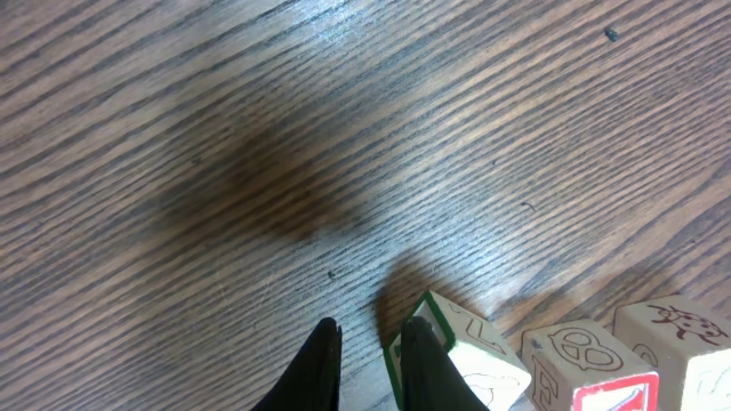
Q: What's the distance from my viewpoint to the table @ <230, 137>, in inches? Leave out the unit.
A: 4.3
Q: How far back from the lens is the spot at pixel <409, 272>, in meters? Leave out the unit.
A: 0.129
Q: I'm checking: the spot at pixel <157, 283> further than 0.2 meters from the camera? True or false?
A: false
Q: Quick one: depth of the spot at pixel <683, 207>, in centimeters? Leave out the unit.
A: 13.7
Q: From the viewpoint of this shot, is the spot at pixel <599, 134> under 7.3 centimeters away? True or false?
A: false
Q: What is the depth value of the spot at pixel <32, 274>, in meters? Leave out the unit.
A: 0.113
